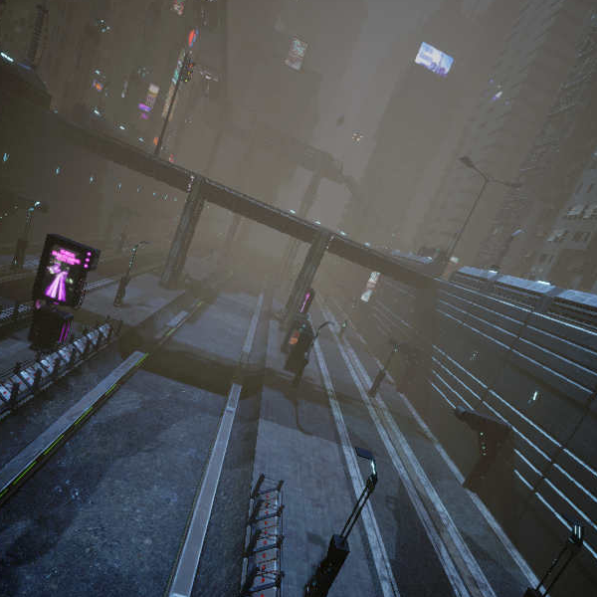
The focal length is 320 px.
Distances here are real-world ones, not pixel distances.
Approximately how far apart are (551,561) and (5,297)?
3348 centimetres

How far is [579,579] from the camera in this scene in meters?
13.8

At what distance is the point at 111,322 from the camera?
2257 centimetres

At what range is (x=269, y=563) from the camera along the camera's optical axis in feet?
34.2

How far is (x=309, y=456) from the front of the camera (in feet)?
56.7

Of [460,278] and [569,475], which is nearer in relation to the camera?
[569,475]

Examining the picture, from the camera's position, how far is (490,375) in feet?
74.2

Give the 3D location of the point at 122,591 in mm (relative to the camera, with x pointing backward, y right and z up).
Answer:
(-9749, -5279, -8818)

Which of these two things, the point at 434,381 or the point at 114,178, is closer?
the point at 434,381

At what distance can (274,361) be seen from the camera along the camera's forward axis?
27144mm

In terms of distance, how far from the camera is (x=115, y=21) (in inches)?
1842

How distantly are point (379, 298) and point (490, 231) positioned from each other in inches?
764

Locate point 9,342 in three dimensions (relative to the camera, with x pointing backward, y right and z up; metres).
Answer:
(-16.52, -14.71, -2.25)

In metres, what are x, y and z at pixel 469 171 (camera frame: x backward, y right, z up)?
(-64.66, 35.14, 26.12)

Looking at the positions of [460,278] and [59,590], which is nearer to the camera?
[59,590]

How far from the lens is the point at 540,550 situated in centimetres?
1566

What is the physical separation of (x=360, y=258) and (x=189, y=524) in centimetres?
2744

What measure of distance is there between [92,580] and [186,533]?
278 cm

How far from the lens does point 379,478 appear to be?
17.8m

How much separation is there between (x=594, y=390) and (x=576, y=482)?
14.8ft

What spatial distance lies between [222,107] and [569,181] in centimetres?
6216

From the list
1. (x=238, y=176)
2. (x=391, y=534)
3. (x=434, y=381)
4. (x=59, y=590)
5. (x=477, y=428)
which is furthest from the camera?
(x=238, y=176)

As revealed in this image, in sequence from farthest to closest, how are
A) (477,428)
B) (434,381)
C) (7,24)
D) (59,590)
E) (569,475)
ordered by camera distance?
1. (7,24)
2. (434,381)
3. (477,428)
4. (569,475)
5. (59,590)
